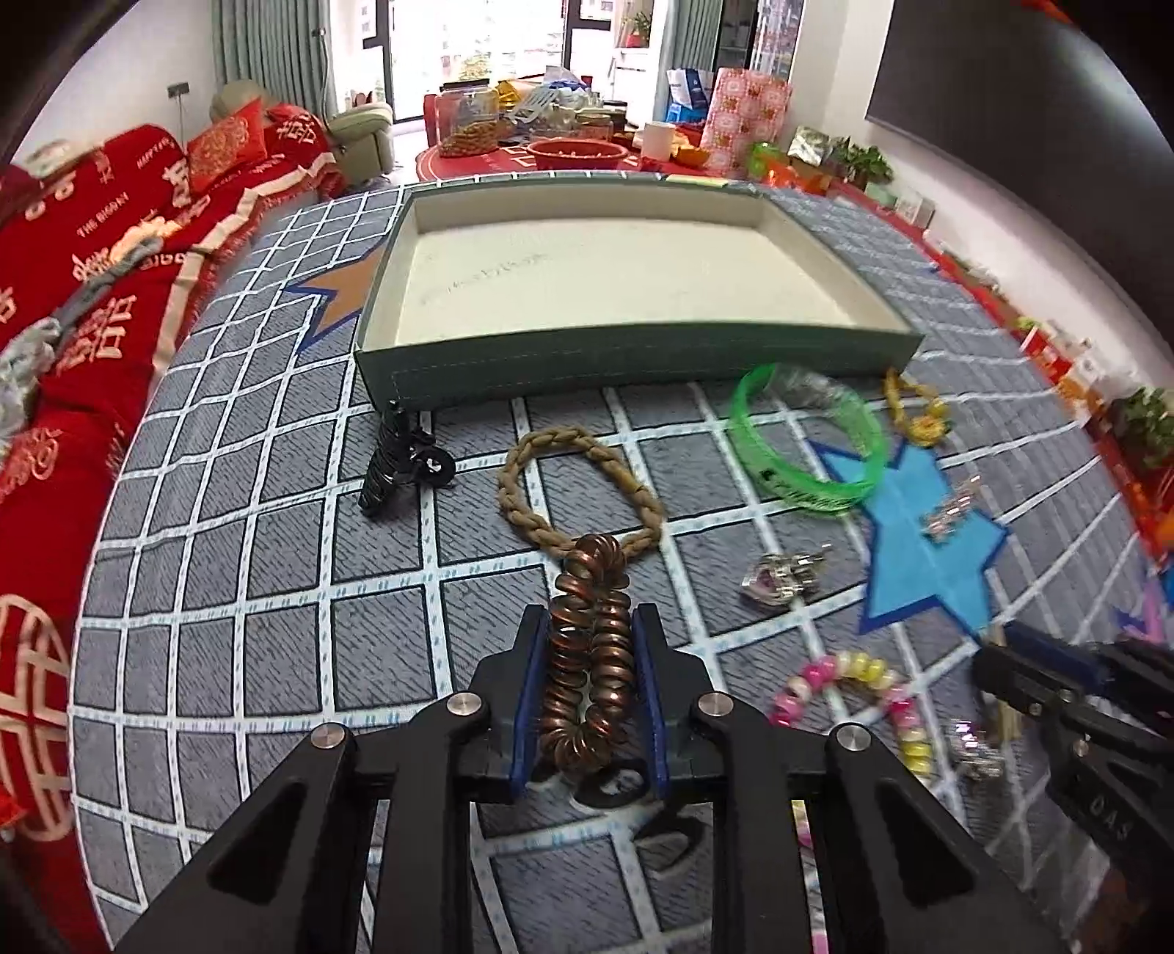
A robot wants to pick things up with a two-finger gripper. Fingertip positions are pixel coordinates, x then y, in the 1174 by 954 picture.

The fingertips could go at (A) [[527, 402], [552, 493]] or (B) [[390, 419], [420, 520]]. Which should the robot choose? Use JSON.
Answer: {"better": "B", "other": "misses"}

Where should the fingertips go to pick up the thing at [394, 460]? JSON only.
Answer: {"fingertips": [[415, 417], [423, 510]]}

